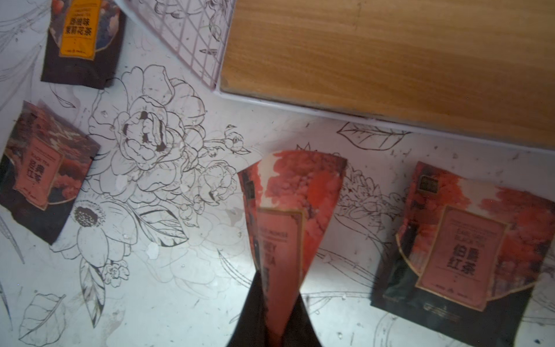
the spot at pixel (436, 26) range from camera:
4.4 inches.
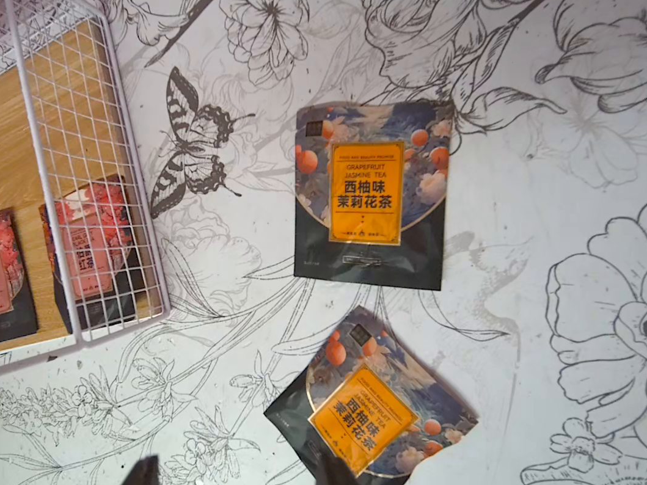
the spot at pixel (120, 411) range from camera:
10.8 inches.
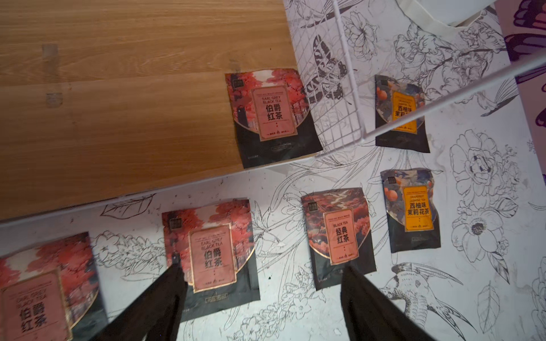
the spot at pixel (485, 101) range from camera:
11.3 inches.
